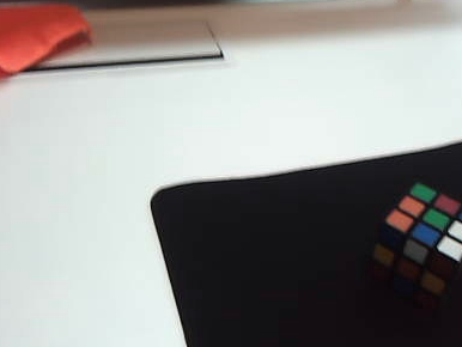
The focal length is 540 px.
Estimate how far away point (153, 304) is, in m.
0.378
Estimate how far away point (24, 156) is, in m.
0.477
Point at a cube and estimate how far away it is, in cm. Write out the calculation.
Position in the image: (425, 236)
Edges: (396, 291), (448, 195)
Size in pixels = √((448 − 396)² + (291 − 195)²) = 109 px
Real size ≈ 7.9 cm
Distance from the camera = focal length × real size / size in pixels = 540 × 7.9 / 109 = 39.1 cm
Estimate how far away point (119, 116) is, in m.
0.533
